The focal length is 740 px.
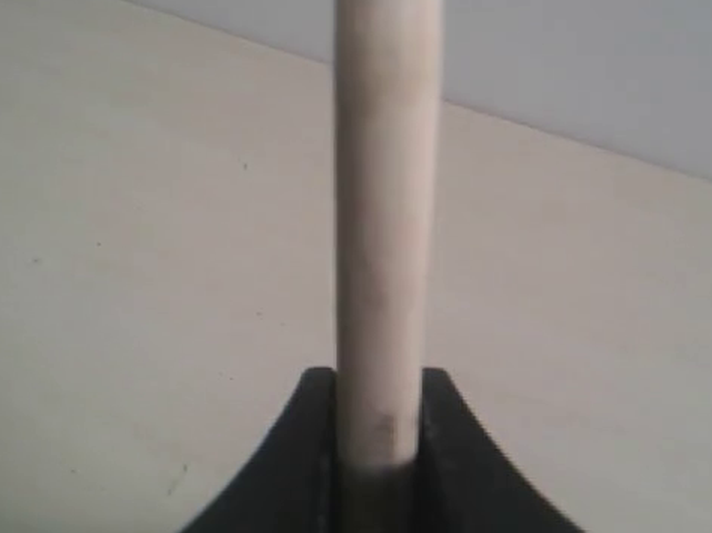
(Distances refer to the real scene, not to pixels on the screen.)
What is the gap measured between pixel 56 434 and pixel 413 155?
0.219m

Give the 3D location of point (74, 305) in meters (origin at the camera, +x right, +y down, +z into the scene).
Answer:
(-0.110, 0.015, 0.294)

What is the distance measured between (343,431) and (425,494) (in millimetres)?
13

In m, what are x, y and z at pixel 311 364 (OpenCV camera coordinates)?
(-0.017, 0.037, 0.289)

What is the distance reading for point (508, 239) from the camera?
357 mm

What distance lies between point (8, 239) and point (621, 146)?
1.099 ft

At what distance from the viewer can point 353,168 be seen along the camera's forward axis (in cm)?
7.6

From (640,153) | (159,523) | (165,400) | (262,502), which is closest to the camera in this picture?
(262,502)

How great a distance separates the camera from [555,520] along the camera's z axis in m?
0.078

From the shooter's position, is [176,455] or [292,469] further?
[176,455]

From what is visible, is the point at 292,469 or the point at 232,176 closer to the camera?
the point at 292,469

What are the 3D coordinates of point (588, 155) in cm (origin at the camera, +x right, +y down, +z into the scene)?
(13.3, -6.4, 41.8)

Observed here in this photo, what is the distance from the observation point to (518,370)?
29.9 cm

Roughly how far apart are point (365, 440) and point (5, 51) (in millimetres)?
402

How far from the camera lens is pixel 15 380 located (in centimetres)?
26.8

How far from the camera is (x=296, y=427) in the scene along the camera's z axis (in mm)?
97

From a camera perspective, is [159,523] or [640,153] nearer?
[159,523]

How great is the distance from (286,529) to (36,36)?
424 mm

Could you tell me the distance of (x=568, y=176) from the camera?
40.1 centimetres

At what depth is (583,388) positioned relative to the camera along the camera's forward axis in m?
0.297

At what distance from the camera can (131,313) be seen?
0.968 ft

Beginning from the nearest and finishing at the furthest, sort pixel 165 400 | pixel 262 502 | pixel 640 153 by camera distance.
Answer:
1. pixel 262 502
2. pixel 165 400
3. pixel 640 153

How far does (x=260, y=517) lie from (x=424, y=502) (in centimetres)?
2.5
